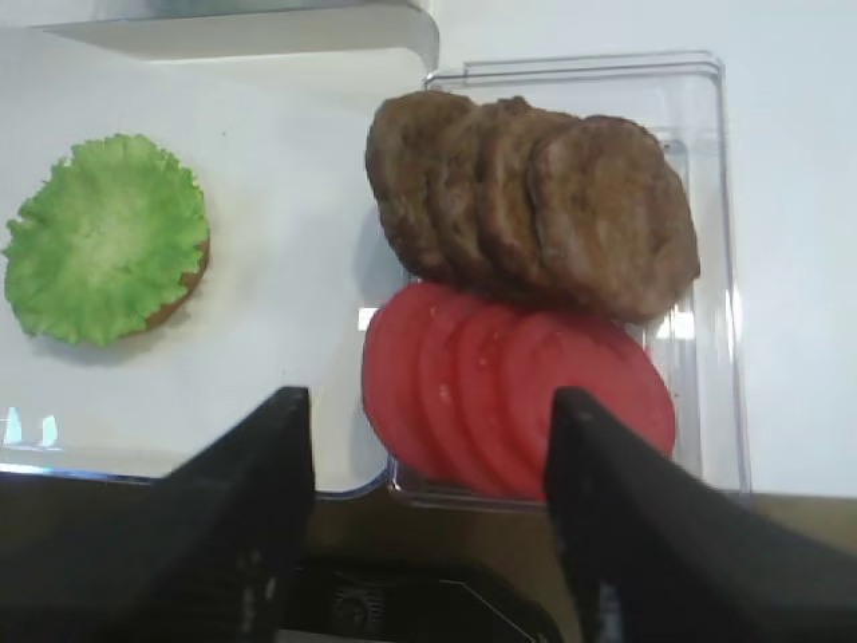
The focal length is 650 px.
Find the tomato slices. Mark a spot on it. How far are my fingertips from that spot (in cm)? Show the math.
Where the fingertips would meet: pixel (429, 435), depth: about 12.2 cm
Tomato slices: pixel (516, 403), depth: about 25.2 cm
Ahead = object depth - fingertip depth = 25.2 - 12.2 = 13.0 cm
Right of the fingertips: about 3.3 cm
Down from the fingertips: about 1.4 cm
Total distance = sqrt(ahead^2 + right^2 + down^2) = sqrt(13.0^2 + 3.3^2 + 1.4^2) = 13.5 cm
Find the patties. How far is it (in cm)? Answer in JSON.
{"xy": [541, 205], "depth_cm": 25.8}
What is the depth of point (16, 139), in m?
0.40
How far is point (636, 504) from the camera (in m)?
0.08
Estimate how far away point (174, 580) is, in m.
0.06
